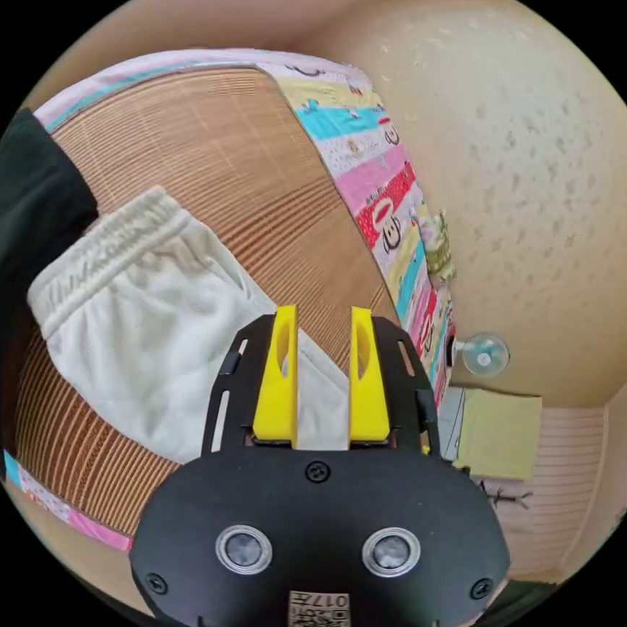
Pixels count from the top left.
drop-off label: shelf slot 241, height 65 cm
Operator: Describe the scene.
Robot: A wrist or hand-held camera looks over a gripper at a bed covered with a brown striped mat and a colorful cartoon-print sheet. A pale garment with an elastic waistband lies on the mat, with something black at the left edge. Beyond the bed are a beige patterned wall, a clear round object and a yellowish-green flat item.
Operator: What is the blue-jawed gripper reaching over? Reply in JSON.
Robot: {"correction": "The gripper's jaws are yellow, not blue.", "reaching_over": "a light-colored garment with an elastic waistband"}
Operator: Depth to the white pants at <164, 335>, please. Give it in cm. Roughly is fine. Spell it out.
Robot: twenty-five centimetres
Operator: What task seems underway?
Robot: Handling or folding clothes
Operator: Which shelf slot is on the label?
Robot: Slot 241
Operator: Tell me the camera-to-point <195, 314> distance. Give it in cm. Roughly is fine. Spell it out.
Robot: twenty-eight centimetres
